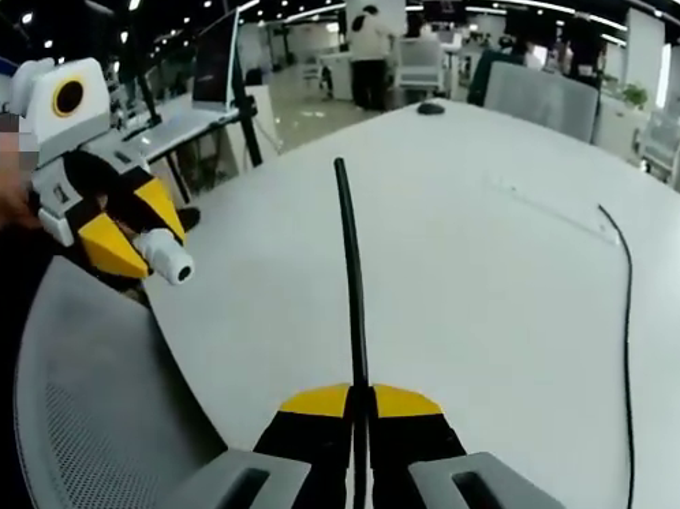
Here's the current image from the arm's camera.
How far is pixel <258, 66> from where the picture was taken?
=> Pixel <258, 66> sits about 438.6 centimetres away.
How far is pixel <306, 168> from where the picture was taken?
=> Pixel <306, 168> sits about 61.4 centimetres away.
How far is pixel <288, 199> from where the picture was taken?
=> Pixel <288, 199> sits about 52.0 centimetres away.
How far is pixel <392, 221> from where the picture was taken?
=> Pixel <392, 221> sits about 44.1 centimetres away.
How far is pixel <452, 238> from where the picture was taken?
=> Pixel <452, 238> sits about 39.9 centimetres away.
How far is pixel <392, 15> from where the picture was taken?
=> Pixel <392, 15> sits about 390.3 centimetres away.
